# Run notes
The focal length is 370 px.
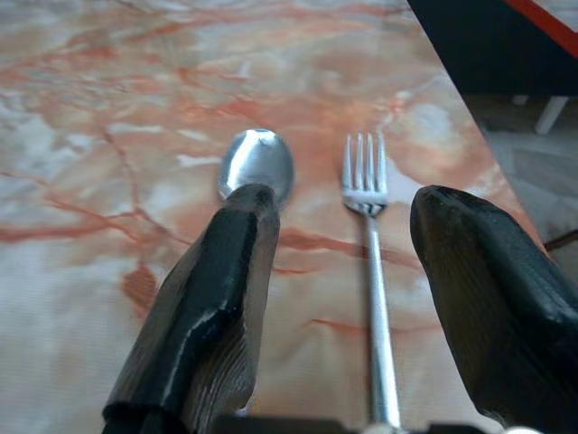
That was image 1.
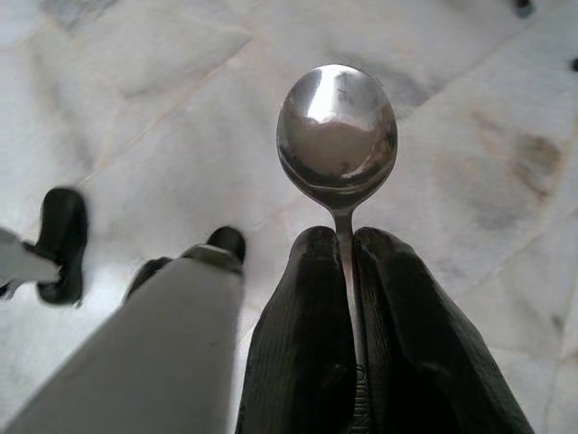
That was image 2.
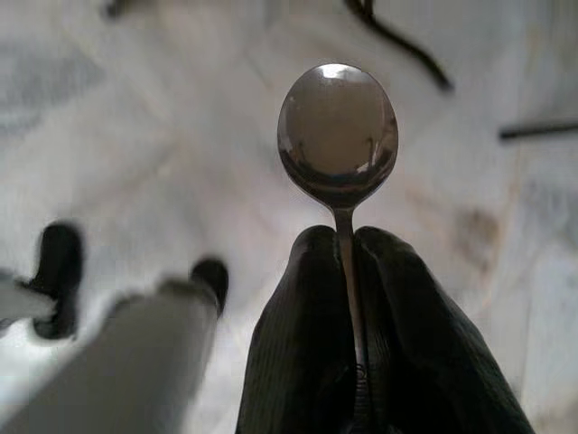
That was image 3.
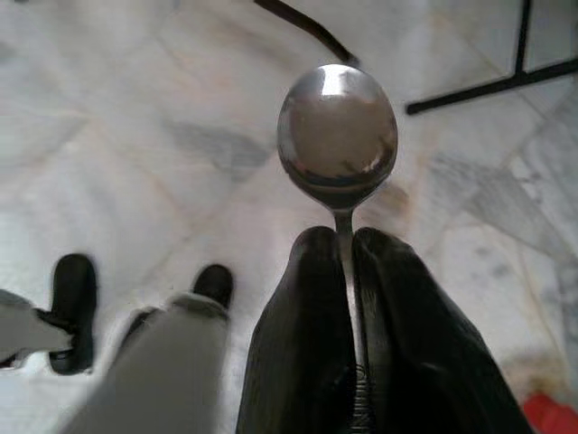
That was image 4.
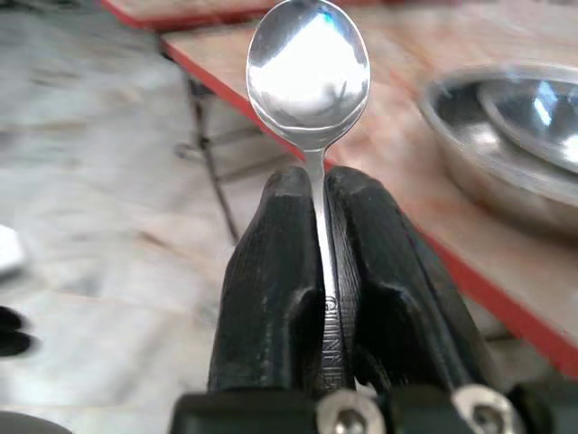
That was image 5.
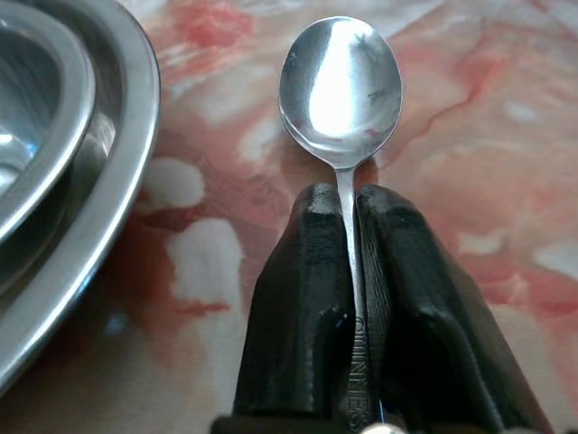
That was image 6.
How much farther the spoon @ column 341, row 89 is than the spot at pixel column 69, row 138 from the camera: 44 mm.
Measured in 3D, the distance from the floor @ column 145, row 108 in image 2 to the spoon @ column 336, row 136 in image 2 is 621 mm.
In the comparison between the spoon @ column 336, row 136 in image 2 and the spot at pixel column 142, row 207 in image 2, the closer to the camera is the spoon @ column 336, row 136 in image 2.
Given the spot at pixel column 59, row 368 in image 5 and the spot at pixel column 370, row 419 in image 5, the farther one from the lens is the spot at pixel column 59, row 368 in image 5.
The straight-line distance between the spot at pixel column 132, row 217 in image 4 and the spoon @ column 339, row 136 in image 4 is 620 mm.
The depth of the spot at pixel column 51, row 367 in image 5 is 933 mm.
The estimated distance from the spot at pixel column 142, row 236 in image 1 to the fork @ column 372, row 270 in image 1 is 110 mm.
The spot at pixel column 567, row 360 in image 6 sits 93 mm from the camera.
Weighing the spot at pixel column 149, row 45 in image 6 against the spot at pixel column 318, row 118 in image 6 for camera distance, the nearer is the spot at pixel column 149, row 45 in image 6.
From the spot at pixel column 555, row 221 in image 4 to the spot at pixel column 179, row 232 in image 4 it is 731 mm.
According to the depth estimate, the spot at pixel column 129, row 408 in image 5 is 877 mm from the camera.
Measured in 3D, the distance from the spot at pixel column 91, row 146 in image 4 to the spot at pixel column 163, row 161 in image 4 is 132 mm.
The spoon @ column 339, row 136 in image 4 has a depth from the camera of 109 mm.
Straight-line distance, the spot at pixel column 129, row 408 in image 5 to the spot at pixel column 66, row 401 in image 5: 158 mm.
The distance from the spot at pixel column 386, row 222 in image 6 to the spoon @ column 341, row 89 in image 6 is 75 mm.
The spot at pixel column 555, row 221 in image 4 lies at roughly 722 mm from the camera.
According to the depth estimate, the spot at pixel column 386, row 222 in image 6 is 72 mm from the camera.
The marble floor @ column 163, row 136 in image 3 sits 653 mm from the camera.
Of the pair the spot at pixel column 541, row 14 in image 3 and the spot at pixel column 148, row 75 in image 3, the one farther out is the spot at pixel column 541, row 14 in image 3.
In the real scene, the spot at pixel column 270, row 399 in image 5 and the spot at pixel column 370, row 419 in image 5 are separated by 19 mm, point to point.
